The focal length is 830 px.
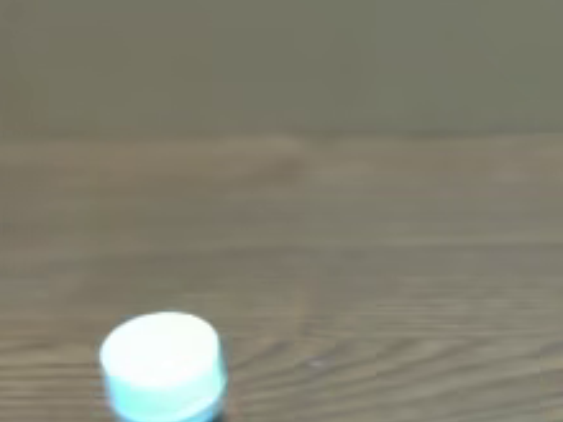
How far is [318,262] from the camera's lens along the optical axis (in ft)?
1.531

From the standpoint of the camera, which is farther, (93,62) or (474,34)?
(93,62)

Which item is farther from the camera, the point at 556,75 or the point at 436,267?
the point at 556,75

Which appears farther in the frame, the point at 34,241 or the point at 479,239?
the point at 34,241

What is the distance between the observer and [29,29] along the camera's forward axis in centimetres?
61.8

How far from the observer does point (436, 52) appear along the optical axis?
0.592 m

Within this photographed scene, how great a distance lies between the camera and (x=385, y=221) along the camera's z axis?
504 mm

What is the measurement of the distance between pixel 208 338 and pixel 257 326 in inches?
7.62

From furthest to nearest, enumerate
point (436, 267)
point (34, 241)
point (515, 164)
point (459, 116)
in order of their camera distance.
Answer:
1. point (459, 116)
2. point (515, 164)
3. point (34, 241)
4. point (436, 267)

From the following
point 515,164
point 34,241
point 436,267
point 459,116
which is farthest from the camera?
point 459,116

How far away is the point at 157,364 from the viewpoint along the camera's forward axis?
218 mm

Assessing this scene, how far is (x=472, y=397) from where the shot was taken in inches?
14.03

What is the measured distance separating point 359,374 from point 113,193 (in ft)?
0.811

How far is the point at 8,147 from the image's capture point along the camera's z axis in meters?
0.639

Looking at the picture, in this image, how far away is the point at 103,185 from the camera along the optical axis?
572 millimetres

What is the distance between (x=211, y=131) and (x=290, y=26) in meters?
0.102

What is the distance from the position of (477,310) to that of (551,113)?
247mm

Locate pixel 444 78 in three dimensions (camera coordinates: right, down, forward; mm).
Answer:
(119, -97, 600)

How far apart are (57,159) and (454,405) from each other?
1.213ft

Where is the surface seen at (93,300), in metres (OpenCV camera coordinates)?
(-0.097, 0.047, 0.448)

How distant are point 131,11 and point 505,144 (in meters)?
0.281

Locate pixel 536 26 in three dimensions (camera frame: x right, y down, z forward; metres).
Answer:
(0.180, -0.130, 0.575)

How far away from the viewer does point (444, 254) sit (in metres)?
0.466
